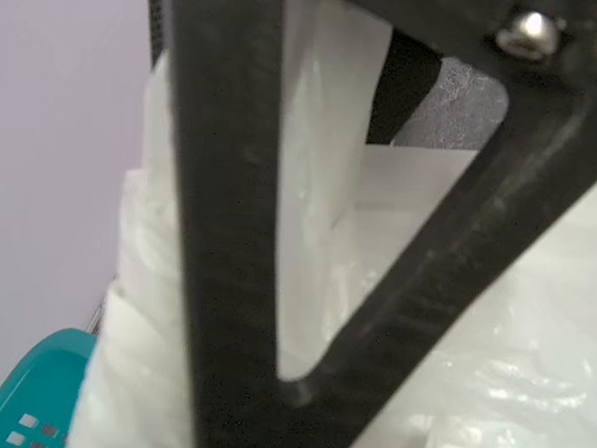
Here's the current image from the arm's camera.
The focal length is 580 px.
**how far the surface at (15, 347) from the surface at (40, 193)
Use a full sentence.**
The 3D distance between the surface at (15, 347) and the surface at (40, 193) comes to 13 centimeters.

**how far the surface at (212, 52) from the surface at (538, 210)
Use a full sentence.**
The 3D distance between the surface at (212, 52) and the surface at (538, 210) comes to 4 centimeters.

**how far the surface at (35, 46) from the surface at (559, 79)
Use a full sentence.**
The 3D distance between the surface at (35, 46) and the surface at (559, 79) comes to 62 centimeters.

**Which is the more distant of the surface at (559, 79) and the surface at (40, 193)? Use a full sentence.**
Looking at the surface at (559, 79) and the surface at (40, 193), the one further back is the surface at (40, 193).

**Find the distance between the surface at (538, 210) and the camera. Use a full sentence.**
Relative to the camera, the surface at (538, 210) sits at a depth of 6 centimeters.

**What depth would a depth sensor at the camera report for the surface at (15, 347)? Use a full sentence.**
The surface at (15, 347) appears at a camera distance of 57 centimeters.

